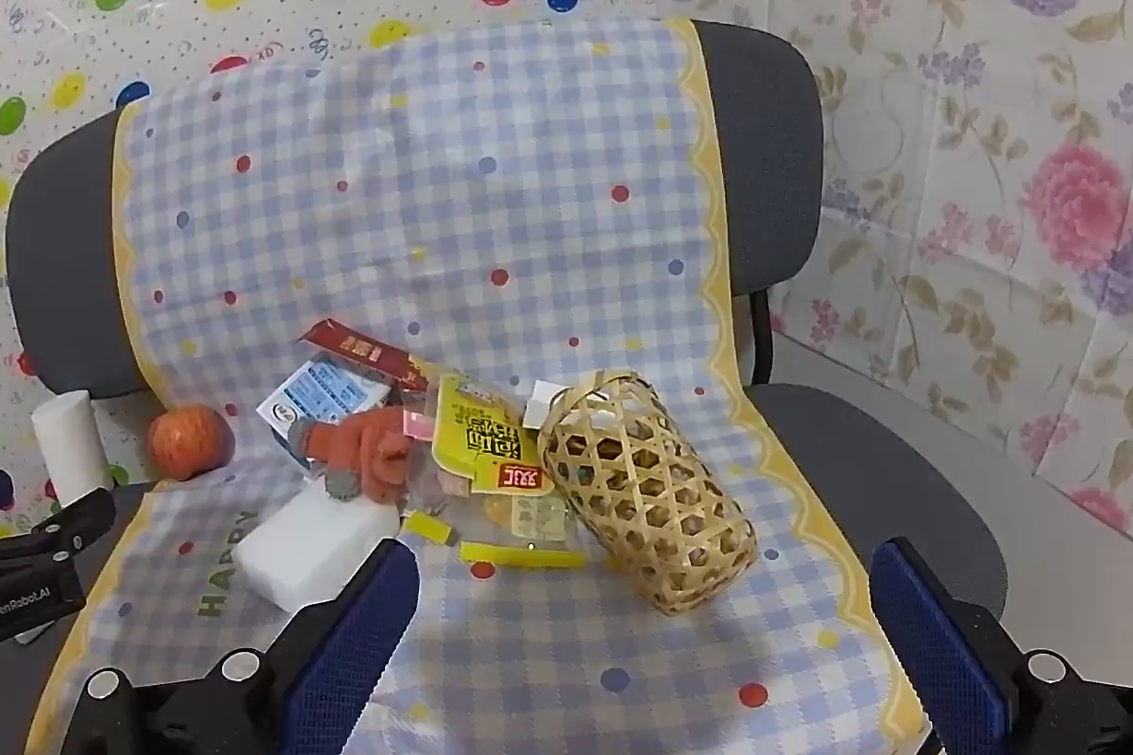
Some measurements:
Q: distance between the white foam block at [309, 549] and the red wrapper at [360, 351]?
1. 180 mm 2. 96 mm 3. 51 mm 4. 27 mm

1. 180 mm

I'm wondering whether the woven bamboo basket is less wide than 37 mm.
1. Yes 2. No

2. No

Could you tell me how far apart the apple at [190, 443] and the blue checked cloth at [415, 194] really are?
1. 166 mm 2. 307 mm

2. 307 mm

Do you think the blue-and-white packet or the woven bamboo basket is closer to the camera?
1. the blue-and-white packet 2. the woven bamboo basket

2. the woven bamboo basket

